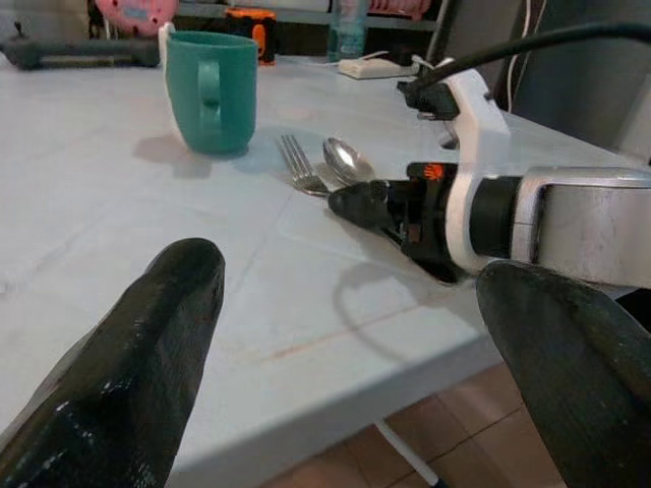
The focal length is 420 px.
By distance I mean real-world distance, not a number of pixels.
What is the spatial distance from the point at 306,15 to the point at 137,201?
698mm

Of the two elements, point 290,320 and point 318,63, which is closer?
point 290,320

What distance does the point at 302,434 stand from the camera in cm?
17.0

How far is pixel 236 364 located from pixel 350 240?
122 millimetres

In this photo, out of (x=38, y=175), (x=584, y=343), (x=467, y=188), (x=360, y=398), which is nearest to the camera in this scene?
(x=584, y=343)

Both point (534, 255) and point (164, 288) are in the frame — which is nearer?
point (164, 288)

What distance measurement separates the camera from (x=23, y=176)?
0.301 m

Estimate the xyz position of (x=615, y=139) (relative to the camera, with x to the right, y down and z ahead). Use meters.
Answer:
(0.573, -0.204, 0.818)

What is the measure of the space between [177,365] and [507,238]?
18.2 centimetres

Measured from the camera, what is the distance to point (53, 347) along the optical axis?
17.4cm

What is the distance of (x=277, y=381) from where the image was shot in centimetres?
17.3

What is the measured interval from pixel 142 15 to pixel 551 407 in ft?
2.546

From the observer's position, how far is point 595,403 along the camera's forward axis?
0.207 ft

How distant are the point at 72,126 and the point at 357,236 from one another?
1.026 feet

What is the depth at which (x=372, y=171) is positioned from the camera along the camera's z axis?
349 mm

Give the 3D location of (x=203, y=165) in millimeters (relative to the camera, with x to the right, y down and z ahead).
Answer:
(-106, -65, 348)

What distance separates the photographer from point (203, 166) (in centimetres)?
34.6

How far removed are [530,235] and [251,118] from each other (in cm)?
25.8

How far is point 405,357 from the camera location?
19.5 cm

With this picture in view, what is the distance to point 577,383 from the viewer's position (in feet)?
0.220

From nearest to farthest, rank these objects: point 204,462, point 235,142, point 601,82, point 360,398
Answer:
point 204,462 < point 360,398 < point 235,142 < point 601,82

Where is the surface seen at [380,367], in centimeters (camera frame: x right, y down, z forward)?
(2.4, 5.7, 18.8)

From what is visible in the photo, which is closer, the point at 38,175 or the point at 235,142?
the point at 38,175
